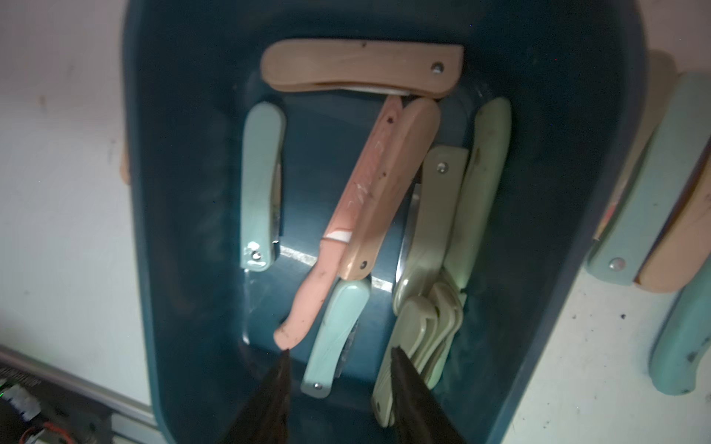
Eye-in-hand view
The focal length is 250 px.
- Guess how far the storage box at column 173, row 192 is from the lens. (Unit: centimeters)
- 12.7 cm.
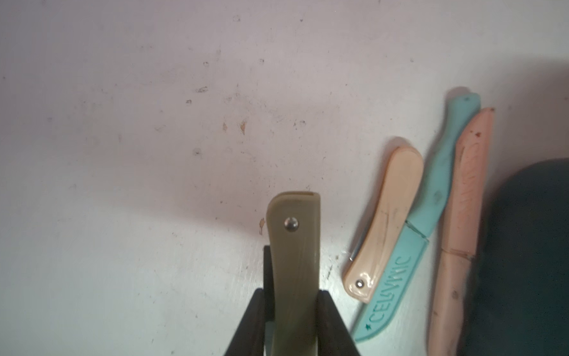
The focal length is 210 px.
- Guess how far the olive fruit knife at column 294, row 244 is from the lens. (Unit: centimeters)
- 8.2 cm.
